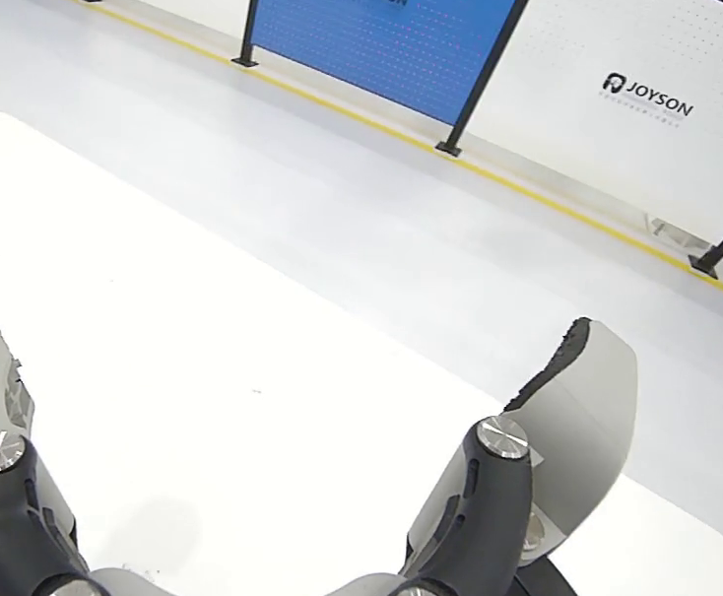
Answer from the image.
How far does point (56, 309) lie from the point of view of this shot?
37 cm.
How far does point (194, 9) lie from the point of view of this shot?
268 cm.
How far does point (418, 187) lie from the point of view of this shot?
228 cm.
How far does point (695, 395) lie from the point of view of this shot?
187 cm.
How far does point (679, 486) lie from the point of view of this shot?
152 cm.
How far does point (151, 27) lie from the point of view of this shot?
283 cm.
